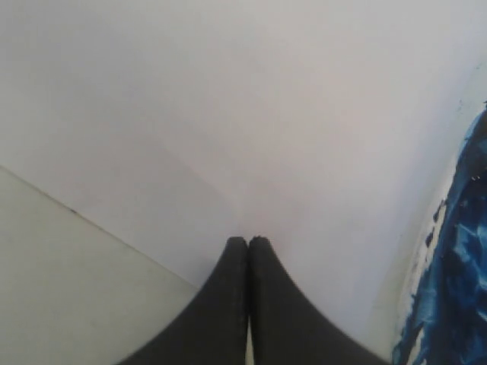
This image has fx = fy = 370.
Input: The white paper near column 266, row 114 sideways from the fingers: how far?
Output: right: 0.008 m
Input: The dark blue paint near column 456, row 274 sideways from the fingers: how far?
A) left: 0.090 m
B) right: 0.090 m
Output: B)
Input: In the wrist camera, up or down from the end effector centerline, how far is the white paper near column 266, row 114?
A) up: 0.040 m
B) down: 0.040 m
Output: A)
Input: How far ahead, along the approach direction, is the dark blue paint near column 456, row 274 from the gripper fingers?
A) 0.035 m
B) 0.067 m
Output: A)
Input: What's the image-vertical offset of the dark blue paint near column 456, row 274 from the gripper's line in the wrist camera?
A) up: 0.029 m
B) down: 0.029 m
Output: B)
